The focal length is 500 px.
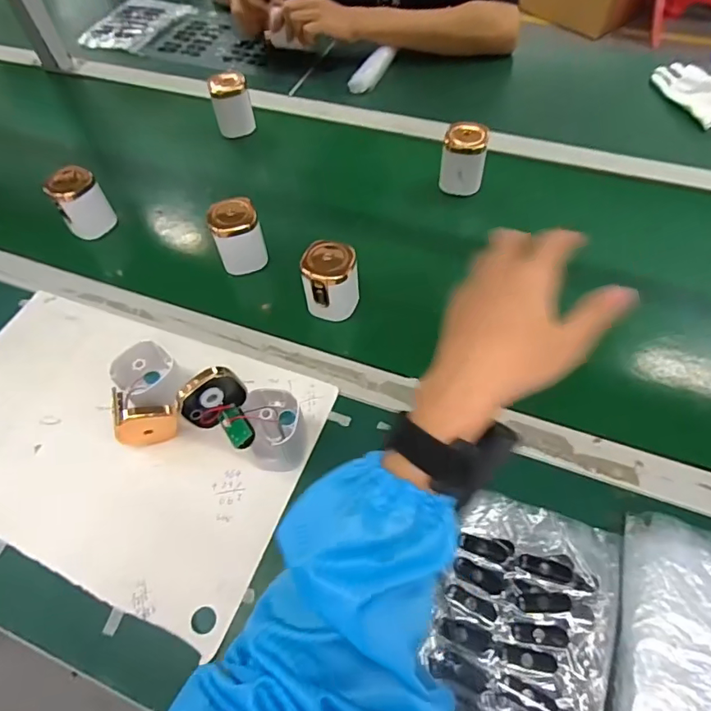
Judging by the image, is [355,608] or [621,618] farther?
[621,618]

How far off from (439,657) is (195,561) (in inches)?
8.35

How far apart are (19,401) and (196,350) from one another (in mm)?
185

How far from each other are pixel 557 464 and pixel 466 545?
0.385ft

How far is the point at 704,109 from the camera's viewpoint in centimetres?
75.7

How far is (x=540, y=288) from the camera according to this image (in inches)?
12.87

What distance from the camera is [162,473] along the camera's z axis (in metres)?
0.470

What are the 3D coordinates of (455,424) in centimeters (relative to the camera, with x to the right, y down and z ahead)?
(5.9, 4.1, 29.4)

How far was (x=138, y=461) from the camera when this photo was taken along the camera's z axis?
0.480m

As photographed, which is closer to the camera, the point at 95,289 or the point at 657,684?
the point at 657,684

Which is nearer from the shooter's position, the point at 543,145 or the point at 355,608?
the point at 355,608

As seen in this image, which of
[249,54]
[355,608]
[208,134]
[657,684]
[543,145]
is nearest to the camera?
[355,608]

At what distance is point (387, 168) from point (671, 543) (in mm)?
578

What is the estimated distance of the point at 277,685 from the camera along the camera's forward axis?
0.276 metres

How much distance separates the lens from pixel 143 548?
43.4 centimetres

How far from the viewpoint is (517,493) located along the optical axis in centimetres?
43.9

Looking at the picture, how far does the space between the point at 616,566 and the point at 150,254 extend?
69.5cm

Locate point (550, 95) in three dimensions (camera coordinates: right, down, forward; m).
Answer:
(0.345, -0.459, 0.878)

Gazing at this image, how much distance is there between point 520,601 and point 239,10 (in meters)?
0.944

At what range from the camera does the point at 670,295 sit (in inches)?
21.25

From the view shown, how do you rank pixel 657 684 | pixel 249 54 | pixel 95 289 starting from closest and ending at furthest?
pixel 657 684, pixel 95 289, pixel 249 54

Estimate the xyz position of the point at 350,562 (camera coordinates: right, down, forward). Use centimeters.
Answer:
(-0.3, 11.4, 27.4)

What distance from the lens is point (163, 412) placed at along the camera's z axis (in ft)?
1.544
